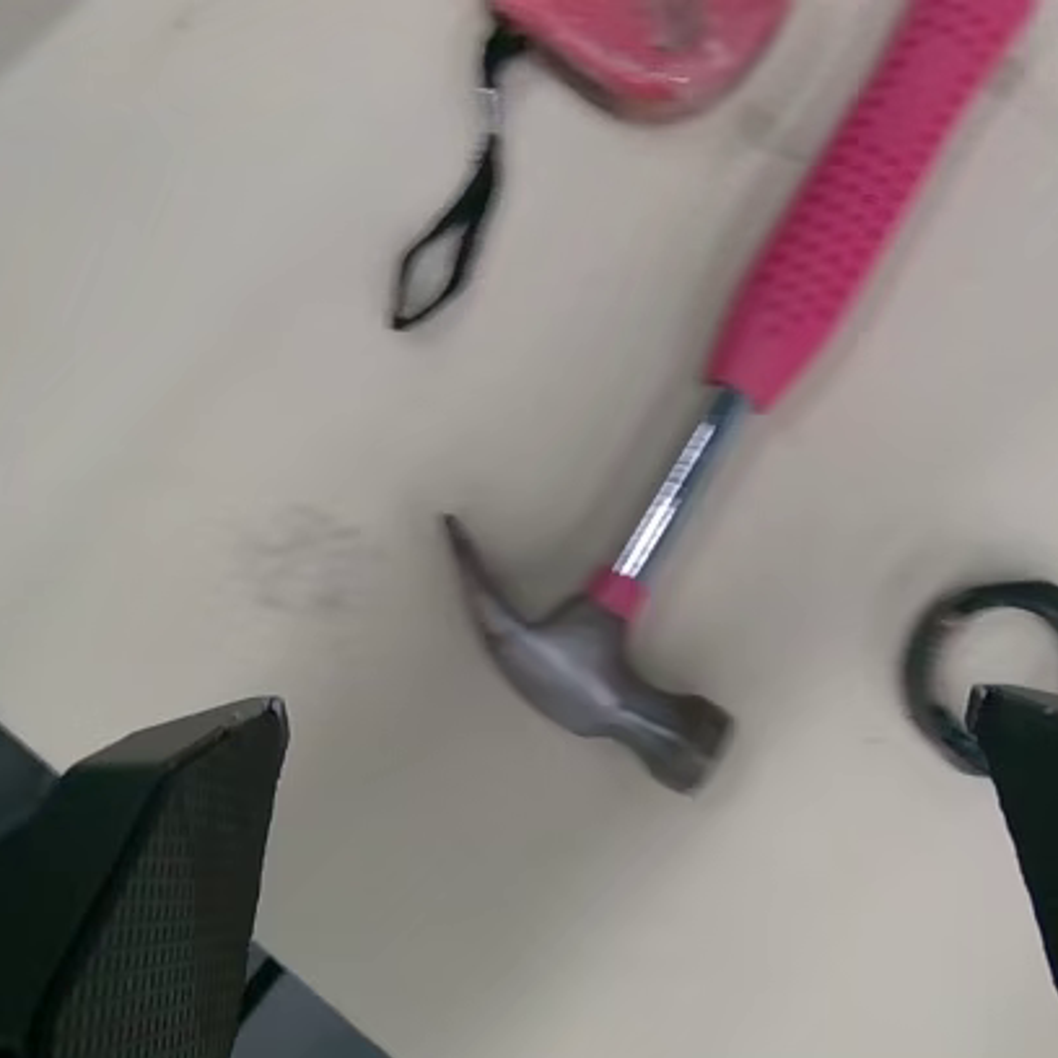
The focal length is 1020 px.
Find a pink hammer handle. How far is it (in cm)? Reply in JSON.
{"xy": [841, 221], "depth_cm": 19.6}
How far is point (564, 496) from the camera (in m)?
0.215
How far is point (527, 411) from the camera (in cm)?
21.5
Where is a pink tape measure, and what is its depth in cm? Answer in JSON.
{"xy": [649, 58], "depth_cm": 20.1}
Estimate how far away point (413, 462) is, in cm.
21.5
